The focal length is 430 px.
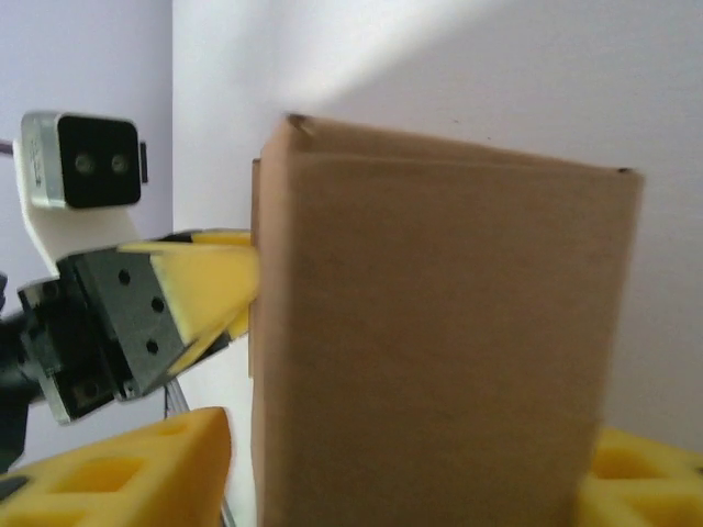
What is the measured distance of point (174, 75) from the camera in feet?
1.640

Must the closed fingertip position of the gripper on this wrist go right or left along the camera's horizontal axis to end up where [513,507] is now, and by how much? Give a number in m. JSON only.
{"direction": "right", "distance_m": 0.024}

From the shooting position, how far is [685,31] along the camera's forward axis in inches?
3.15

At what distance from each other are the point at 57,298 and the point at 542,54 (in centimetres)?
19.3

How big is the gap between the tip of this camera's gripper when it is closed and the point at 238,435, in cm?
27.4

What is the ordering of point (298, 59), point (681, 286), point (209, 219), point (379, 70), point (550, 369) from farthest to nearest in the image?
1. point (209, 219)
2. point (298, 59)
3. point (379, 70)
4. point (681, 286)
5. point (550, 369)

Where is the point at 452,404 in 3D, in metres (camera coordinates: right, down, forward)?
(0.014, 0.021, 0.062)

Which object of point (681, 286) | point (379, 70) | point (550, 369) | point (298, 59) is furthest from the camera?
point (298, 59)

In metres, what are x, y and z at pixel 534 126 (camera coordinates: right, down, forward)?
(0.045, -0.034, 0.107)

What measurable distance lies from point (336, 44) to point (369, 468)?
0.584 feet

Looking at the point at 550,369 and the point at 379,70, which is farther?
the point at 379,70

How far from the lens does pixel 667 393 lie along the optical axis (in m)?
0.085

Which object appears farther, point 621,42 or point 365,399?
point 621,42

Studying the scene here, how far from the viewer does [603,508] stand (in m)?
0.055

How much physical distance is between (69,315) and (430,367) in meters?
0.171

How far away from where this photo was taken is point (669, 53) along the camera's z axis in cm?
8.2

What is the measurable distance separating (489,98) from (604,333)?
81mm

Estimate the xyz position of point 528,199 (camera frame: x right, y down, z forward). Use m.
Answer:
(0.024, -0.009, 0.059)

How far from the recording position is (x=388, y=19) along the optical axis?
0.156 m

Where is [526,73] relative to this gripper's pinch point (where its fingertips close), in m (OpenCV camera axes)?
(0.043, -0.084, 0.015)

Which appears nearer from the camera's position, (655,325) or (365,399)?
(365,399)

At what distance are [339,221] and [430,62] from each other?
0.339 ft

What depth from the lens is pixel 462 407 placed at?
0.205 feet

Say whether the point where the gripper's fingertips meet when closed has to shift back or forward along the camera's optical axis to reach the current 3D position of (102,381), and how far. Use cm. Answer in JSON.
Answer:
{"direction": "forward", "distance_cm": 8.7}

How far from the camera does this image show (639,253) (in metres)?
0.088

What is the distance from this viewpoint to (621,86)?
9.0 cm
